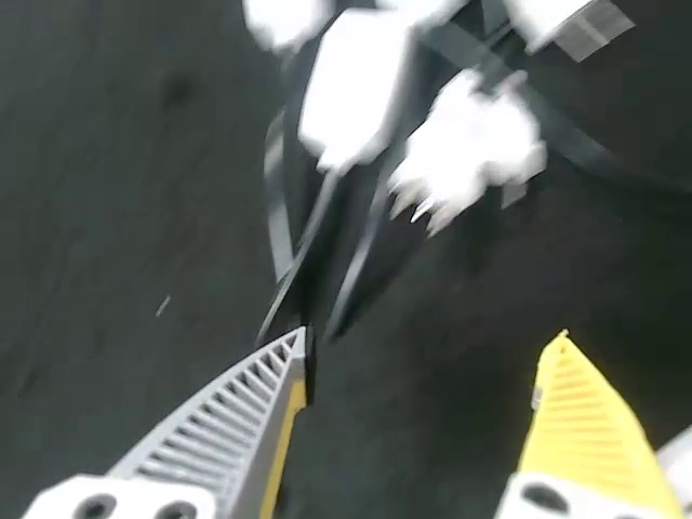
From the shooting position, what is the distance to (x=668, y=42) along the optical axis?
169 mm

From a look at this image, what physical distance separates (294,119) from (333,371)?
0.10m

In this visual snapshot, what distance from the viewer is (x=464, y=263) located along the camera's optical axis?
0.554 feet

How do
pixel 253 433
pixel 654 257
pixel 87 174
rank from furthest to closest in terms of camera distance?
1. pixel 87 174
2. pixel 654 257
3. pixel 253 433

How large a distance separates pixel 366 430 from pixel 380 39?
5.46 inches

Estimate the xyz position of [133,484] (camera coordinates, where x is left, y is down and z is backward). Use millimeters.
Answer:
(30, 35, -74)

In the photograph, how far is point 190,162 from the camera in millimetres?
212

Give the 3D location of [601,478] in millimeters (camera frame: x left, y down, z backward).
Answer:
(-40, 34, -74)

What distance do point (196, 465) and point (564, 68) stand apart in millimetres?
175

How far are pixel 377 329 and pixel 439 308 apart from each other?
0.02 m

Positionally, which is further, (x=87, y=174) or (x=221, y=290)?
(x=87, y=174)

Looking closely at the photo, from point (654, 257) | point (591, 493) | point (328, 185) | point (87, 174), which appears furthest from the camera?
point (87, 174)

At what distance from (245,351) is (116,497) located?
0.367 feet

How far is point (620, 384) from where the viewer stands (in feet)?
0.48

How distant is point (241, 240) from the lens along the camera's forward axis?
0.642 feet

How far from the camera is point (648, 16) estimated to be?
0.17 metres

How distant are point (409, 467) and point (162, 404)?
0.310 feet

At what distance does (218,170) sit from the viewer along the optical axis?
0.679 ft

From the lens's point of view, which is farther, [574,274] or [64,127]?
[64,127]

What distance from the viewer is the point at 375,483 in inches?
6.27

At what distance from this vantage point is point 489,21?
18.8cm

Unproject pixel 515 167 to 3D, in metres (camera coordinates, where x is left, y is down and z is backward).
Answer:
(-0.060, -0.029, -0.165)

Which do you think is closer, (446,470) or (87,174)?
(446,470)
